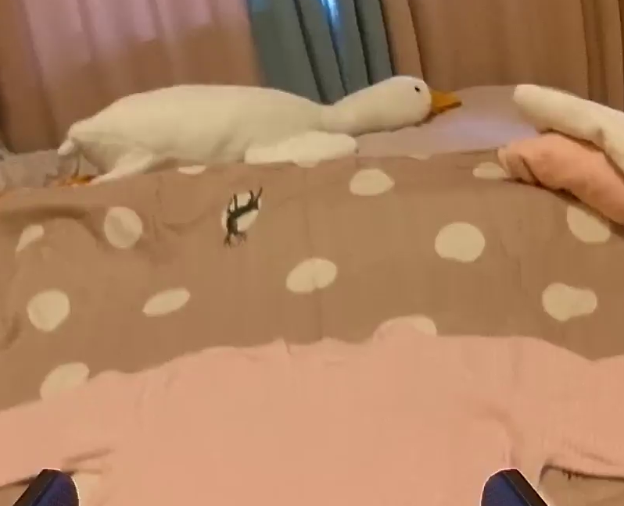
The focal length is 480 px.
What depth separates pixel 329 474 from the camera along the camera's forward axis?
32.5cm

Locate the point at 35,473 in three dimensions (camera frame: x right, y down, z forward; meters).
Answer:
(-0.257, 0.195, 0.358)

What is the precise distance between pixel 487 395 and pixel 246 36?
1312 millimetres

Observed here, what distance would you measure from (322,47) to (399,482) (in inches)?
50.59

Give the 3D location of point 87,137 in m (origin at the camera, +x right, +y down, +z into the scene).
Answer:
(-0.412, -0.232, 0.822)

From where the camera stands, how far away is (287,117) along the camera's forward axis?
939mm

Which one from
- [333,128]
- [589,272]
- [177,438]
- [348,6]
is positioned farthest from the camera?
[348,6]

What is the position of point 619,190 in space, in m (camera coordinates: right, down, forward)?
(0.399, -0.098, 0.536)

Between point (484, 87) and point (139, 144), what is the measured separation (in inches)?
36.48

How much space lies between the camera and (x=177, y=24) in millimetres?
1374

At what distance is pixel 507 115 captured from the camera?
1026mm

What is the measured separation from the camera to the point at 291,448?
0.356 metres

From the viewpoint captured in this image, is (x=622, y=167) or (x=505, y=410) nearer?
(x=505, y=410)

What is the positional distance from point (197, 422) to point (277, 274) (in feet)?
0.900

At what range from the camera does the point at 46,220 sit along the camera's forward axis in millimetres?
737

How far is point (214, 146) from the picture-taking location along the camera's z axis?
0.855 m

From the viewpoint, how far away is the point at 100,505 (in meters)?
0.318

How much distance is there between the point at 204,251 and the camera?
707 millimetres

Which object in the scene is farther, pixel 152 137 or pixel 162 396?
pixel 152 137

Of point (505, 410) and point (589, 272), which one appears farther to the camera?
point (589, 272)

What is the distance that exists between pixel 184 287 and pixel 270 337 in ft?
0.639

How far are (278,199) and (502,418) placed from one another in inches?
18.91

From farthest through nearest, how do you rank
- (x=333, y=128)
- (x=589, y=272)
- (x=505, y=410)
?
1. (x=333, y=128)
2. (x=589, y=272)
3. (x=505, y=410)
